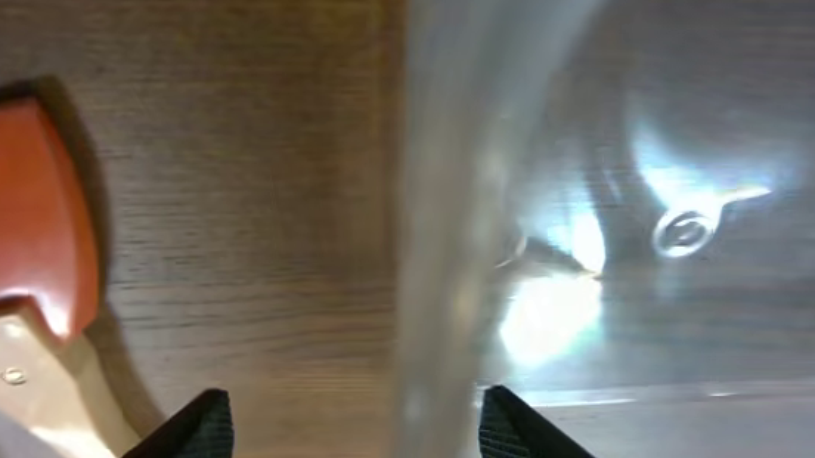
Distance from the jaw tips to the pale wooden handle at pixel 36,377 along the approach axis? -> 4.7 centimeters
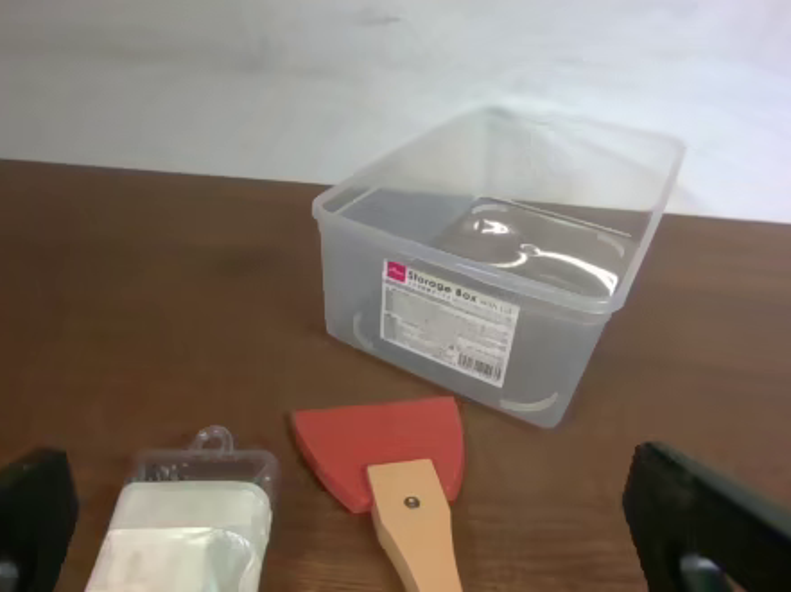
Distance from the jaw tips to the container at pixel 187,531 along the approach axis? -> 9.4 centimeters
